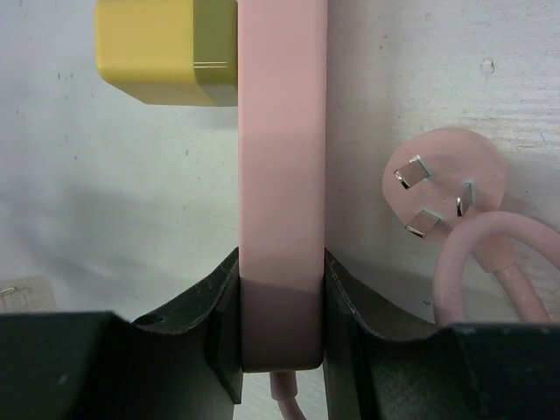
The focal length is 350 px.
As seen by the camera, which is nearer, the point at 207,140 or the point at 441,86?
the point at 441,86

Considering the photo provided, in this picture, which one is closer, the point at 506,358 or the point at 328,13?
the point at 506,358

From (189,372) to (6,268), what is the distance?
387 millimetres

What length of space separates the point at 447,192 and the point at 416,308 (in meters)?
0.05

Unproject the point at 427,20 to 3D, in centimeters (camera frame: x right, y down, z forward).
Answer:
(5.1, -7.1, 12.4)

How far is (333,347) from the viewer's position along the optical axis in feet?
0.34

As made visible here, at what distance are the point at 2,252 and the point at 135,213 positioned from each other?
0.23 m

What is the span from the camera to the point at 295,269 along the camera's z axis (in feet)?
0.36

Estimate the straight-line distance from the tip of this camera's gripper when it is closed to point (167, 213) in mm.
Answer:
93

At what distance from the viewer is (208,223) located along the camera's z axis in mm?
189

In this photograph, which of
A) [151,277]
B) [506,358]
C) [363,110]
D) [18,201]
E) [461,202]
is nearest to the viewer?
[506,358]

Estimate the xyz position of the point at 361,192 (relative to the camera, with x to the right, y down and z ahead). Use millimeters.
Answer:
(31, -9, 143)

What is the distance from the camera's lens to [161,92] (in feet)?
0.39

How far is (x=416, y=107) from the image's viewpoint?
0.13 meters

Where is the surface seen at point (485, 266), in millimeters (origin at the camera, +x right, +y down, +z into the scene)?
(68, 18, 118)

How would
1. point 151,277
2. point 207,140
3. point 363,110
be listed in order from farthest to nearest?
point 151,277, point 207,140, point 363,110

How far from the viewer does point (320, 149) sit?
0.11 metres

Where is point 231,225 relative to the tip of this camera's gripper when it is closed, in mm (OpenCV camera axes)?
(-28, -13, 31)

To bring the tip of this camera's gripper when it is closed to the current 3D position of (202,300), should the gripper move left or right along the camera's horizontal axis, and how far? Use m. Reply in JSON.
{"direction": "left", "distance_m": 0.020}

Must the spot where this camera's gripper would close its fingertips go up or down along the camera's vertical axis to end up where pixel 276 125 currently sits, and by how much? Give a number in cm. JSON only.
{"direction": "up", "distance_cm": 4.6}

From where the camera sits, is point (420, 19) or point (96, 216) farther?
point (96, 216)

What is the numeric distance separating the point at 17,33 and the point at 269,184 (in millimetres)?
321

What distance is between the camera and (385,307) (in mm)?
84

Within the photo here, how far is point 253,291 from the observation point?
110 millimetres

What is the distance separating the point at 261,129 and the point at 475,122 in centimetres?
7.5

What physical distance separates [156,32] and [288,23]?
4.1cm

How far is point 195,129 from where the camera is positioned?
0.619ft
